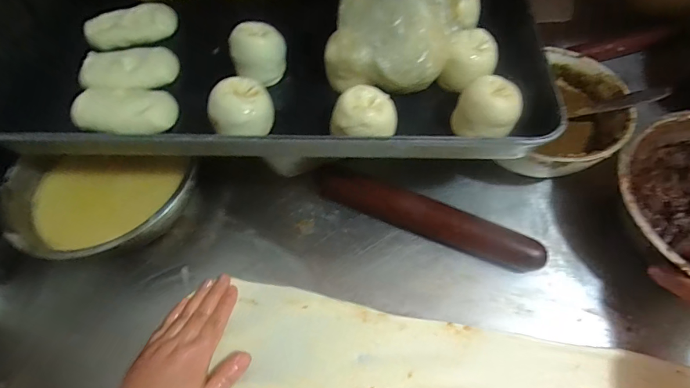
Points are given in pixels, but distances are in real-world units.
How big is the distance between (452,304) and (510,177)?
182mm

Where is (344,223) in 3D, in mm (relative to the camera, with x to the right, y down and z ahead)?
(0, 37, 477)

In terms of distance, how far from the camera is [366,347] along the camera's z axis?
0.38 metres

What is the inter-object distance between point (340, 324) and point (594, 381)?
24.6cm

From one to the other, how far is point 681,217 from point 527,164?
176mm

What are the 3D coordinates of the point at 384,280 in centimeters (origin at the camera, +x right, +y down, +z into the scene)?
(4.6, 10.0, 43.6)

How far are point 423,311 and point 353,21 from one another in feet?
1.01

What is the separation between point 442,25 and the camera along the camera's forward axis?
1.245 feet

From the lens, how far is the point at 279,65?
1.456 feet

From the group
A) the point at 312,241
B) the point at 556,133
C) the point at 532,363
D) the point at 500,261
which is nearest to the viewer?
the point at 556,133

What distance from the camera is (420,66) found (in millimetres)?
371

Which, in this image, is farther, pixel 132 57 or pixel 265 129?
pixel 132 57

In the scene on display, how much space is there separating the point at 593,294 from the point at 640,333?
5.3cm

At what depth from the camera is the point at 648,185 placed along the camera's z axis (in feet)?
1.37

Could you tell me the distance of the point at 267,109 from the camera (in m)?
0.40

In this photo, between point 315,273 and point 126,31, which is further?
point 126,31

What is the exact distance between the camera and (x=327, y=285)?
0.45 metres

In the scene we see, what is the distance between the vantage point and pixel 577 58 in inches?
18.71

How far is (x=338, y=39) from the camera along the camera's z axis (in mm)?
401

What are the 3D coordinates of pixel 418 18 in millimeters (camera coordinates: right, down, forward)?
(71, -169, 365)

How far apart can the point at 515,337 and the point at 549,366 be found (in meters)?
0.04

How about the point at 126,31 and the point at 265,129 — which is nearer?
the point at 265,129

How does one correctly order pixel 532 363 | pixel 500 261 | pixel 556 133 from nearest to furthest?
pixel 556 133 < pixel 532 363 < pixel 500 261
